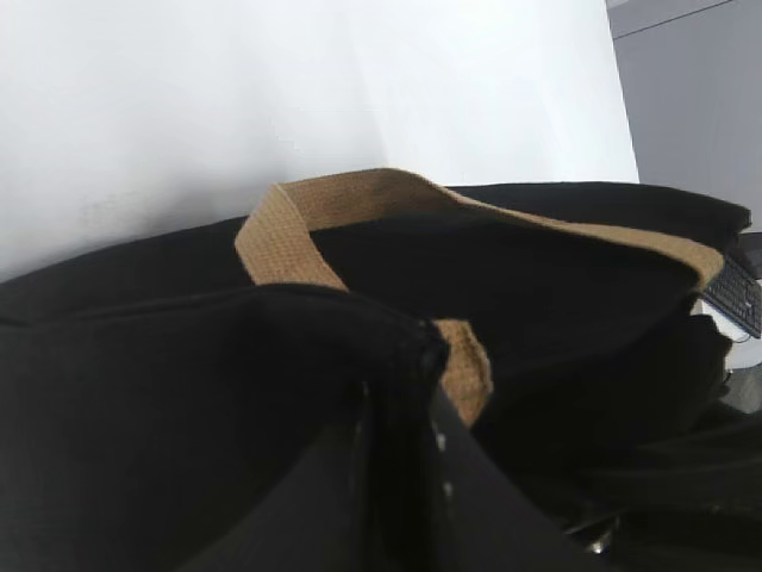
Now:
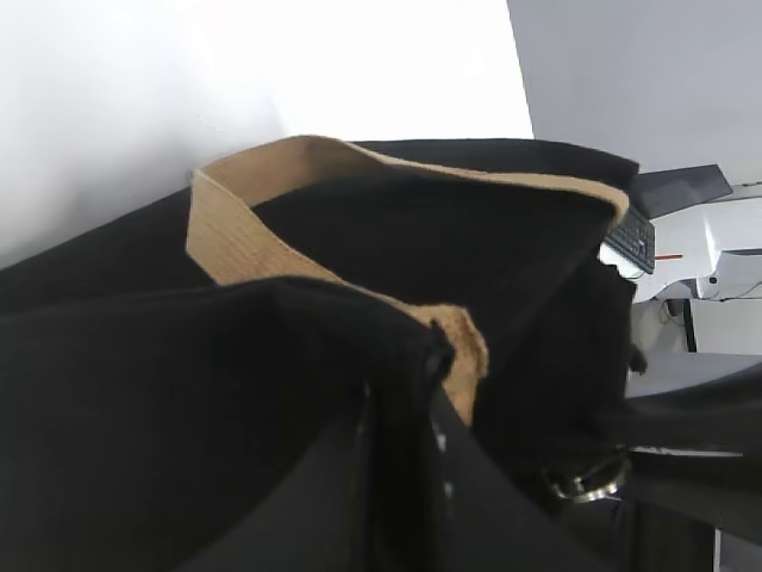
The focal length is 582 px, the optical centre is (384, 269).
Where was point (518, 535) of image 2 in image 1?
on the gripper
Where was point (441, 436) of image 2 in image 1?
on the gripper
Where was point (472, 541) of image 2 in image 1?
on the gripper
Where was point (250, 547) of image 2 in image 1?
on the gripper
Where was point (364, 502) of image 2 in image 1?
on the gripper
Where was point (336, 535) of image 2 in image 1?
on the gripper
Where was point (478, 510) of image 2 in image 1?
on the gripper
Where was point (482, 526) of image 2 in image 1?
on the gripper
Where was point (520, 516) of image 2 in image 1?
on the gripper
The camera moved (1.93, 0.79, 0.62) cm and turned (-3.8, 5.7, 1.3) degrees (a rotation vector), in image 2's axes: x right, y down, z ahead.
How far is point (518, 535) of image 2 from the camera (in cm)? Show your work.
Same point in image 1: it moves with the camera, so can't triangulate
Estimated depth ≈ 6.7 cm
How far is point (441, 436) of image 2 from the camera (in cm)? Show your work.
Same point in image 1: it moves with the camera, so can't triangulate
Estimated depth ≈ 8.4 cm
